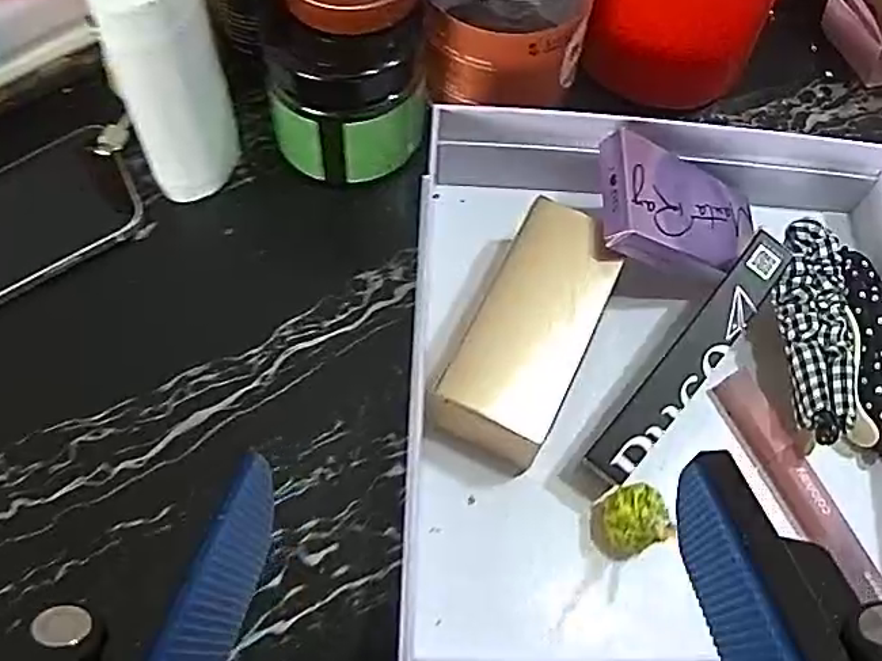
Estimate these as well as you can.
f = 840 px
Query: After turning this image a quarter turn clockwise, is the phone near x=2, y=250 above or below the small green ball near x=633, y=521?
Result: above
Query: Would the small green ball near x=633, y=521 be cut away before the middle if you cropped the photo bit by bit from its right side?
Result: yes
